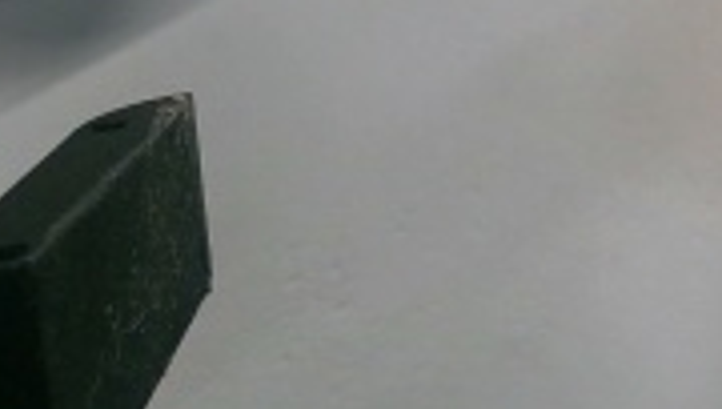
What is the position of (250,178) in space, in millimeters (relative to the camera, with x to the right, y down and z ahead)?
(-25, -6, 208)

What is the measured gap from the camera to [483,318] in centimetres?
19.5

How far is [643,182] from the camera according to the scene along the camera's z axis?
0.664 ft

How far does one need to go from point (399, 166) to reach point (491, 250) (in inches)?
1.17

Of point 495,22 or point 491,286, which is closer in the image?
point 491,286

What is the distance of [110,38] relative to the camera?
0.222 meters

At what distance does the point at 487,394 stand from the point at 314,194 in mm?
60

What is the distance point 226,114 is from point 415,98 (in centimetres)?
4.5

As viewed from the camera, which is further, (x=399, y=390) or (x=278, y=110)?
(x=278, y=110)

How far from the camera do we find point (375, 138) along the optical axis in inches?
8.26

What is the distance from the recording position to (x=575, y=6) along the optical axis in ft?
0.715

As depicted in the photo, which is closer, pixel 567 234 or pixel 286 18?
pixel 567 234

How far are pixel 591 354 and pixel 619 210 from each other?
0.035m

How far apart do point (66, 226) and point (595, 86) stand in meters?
0.159

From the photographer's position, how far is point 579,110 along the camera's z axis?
209mm

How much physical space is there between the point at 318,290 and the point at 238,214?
0.086 ft

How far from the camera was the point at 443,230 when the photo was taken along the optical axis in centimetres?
20.2

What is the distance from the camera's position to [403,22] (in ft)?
0.719

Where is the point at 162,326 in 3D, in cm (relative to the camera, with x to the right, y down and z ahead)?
(-2.1, 1.3, 9.8)

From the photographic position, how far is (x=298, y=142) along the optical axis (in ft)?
0.691

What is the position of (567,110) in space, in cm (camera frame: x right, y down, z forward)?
(5.1, -2.3, 20.9)
